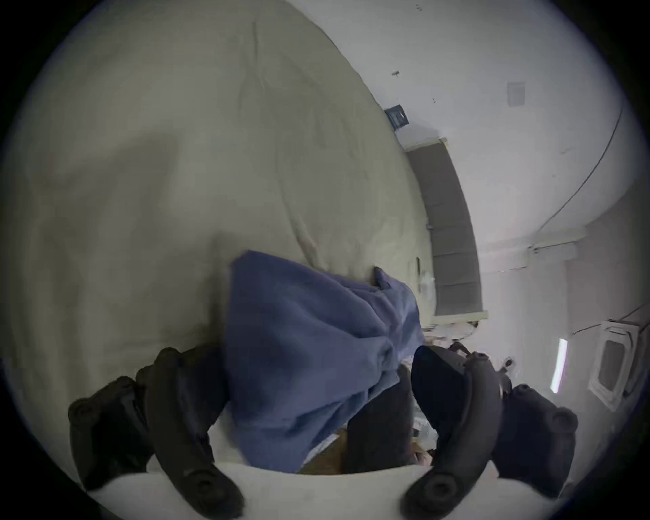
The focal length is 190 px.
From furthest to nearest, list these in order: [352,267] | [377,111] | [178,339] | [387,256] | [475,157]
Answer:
[475,157], [377,111], [387,256], [352,267], [178,339]

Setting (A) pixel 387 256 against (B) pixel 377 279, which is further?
(A) pixel 387 256

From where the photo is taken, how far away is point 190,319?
0.08 m

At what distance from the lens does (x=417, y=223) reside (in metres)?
0.80

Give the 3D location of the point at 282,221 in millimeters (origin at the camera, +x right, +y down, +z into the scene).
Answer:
(-33, -30, 142)

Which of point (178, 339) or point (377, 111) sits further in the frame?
point (377, 111)

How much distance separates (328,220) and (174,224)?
14.5 centimetres

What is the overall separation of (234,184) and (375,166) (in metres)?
0.36

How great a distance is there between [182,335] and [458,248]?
44.72 inches

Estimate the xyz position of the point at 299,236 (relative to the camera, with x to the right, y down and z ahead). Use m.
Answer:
(-0.022, -0.020, 0.156)

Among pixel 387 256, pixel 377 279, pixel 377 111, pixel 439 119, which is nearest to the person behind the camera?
pixel 377 279

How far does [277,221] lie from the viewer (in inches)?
5.43

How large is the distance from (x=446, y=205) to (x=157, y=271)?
1.22m

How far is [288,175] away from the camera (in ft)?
0.50

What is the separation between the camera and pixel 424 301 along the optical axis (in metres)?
0.76

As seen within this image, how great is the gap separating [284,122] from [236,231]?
12.6 centimetres

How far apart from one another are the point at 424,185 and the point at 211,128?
4.033ft

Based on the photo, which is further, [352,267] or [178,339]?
[352,267]

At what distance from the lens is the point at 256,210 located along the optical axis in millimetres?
122

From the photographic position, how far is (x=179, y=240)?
0.08 meters

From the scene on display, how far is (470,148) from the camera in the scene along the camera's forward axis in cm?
107.6

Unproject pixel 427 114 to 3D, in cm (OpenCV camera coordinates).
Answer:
(65.1, -93.9, 87.8)

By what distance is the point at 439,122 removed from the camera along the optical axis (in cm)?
91.7
